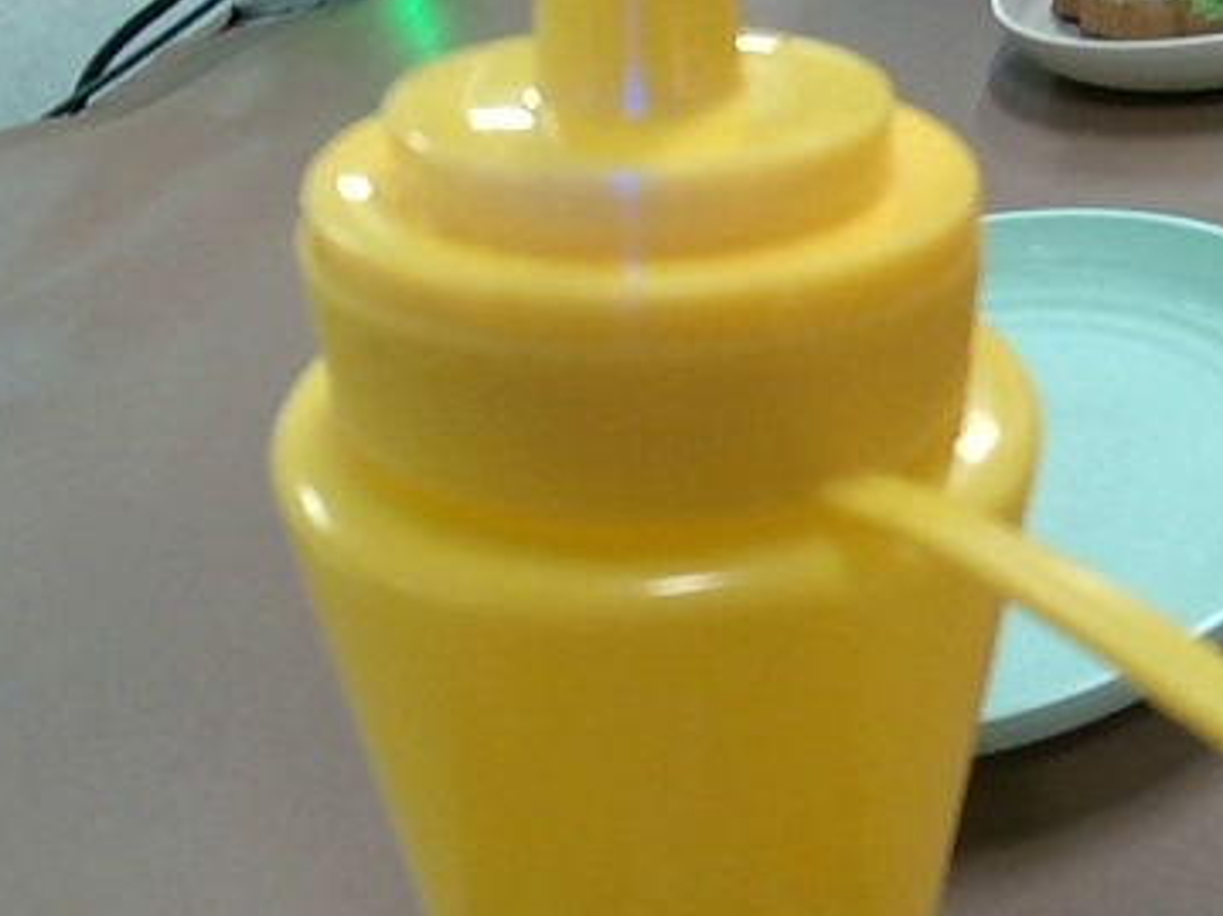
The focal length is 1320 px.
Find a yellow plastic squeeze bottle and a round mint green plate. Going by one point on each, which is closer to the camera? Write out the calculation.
Yellow plastic squeeze bottle: at (642, 260), depth ~ 6.1 cm
Round mint green plate: at (1207, 379), depth ~ 31.6 cm
Depths: 6.1 < 31.6
Closer: yellow plastic squeeze bottle
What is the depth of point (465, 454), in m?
0.063
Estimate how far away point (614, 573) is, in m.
0.065
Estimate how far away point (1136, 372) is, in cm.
32.9
